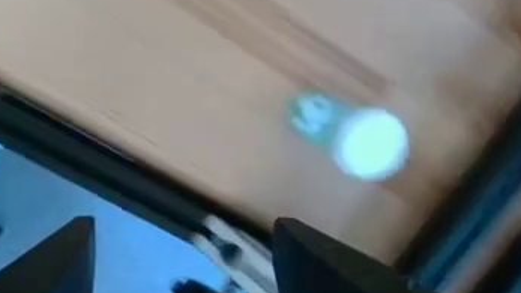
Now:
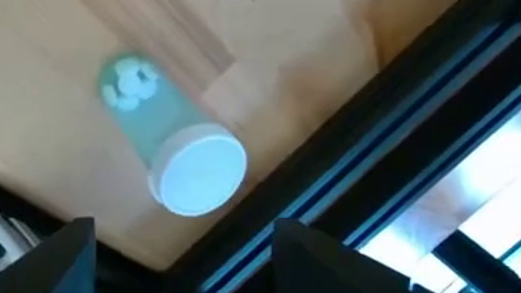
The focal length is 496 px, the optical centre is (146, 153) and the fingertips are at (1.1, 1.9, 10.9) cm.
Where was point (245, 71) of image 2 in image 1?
[405, 90]
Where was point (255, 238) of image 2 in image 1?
[457, 231]
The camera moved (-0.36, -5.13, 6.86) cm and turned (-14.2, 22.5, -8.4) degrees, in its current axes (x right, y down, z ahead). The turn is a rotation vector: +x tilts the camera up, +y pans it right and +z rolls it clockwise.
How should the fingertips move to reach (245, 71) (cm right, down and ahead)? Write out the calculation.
In image 1: (405, 90)
Lens distortion: small
Corrected for the turn = (405, 90) rotated by (14.2, -22.5, 8.4) degrees = (211, -4)
Shift in y = -4 - 71 = -75 px
Pixels from centre = -4 - 153 = -157 px
Depth = (focal length * move down - pixels from centre * move ahead) / shift = (496 * (-5.13) - (-157) * 6.86) / (-75) = (-2544.48 - (-1077.02)) / (-75) = -1467.46 / (-75) = 19.6 cm
Right of the camera = (x - centre x) * depth / focal length = (245 - 146) * 19.6 / 496 = 3.9 cm
Down from the camera = (y - centre y) * depth / focal length = (71 - 153) * 19.6 / 496 = -3.2 cm
Offset = (right, down, depth) - fingertips = (3.9, -3.2, 19.6) - (1.1, 1.9, 10.9) = (2.8, -5.1, 8.7) cm
Between the fingers? no
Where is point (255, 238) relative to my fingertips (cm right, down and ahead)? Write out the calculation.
In image 1: (457, 231)
Lens distortion: small
Corrected for the turn = (457, 231) rotated by (14.2, -22.5, 8.4) degrees = (224, 129)
Shift in y = 129 - 238 = -109 px
Pixels from centre = 129 - 153 = -24 px
Depth = (focal length * move down - pixels from centre * move ahead) / shift = (496 * (-5.13) - (-24) * 6.86) / (-109) = (-2544.48 - (-164.64)) / (-109) = -2379.84 / (-109) = 21.8 cm
Right of the camera = (x - centre x) * depth / focal length = (255 - 146) * 21.8 / 496 = 4.8 cm
Down from the camera = (y - centre y) * depth / focal length = (238 - 153) * 21.8 / 496 = 3.7 cm
Offset = (right, down, depth) - fingertips = (4.8, 3.7, 21.8) - (1.1, 1.9, 10.9) = (3.7, 1.8, 10.9) cm
Between the fingers? no
